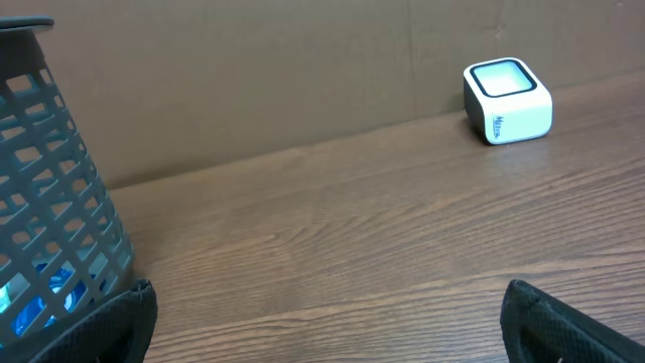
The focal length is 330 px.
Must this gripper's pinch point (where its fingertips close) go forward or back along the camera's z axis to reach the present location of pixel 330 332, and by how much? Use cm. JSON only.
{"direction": "forward", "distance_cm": 18.1}

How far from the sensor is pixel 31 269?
25.1cm

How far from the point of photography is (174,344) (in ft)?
0.987

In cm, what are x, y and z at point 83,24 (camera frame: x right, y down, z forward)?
(-40.1, -26.3, 53.8)

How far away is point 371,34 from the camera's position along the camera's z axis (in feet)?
1.800

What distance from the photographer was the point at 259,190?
51.8cm

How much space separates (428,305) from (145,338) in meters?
0.240

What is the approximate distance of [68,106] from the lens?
604 millimetres

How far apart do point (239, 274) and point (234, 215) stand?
12.8cm

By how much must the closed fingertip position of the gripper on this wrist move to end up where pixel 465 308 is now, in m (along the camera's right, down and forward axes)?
(0.116, 0.069, 0.171)

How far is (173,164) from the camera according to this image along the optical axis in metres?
0.661

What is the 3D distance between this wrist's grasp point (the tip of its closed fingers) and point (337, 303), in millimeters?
219

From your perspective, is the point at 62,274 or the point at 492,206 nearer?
the point at 62,274

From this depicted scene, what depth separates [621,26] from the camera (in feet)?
1.791

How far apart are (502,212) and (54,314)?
42.9 centimetres

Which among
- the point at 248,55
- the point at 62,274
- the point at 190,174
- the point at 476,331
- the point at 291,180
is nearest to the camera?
the point at 476,331

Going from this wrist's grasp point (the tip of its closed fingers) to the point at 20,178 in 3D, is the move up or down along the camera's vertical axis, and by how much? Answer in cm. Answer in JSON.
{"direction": "up", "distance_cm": 3.7}

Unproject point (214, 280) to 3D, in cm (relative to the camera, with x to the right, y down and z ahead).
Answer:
(-12.2, 10.9, 36.2)

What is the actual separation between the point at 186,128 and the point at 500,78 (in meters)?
0.546

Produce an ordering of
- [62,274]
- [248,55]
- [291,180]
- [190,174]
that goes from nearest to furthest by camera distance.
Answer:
[62,274] → [291,180] → [248,55] → [190,174]

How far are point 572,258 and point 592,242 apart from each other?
29 mm

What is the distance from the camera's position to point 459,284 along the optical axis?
287 millimetres

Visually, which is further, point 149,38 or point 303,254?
point 149,38

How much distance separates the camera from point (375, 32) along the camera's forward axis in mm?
548

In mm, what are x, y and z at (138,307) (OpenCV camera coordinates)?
(-49, 33, 85)

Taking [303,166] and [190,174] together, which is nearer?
[303,166]

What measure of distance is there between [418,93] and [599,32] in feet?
1.022
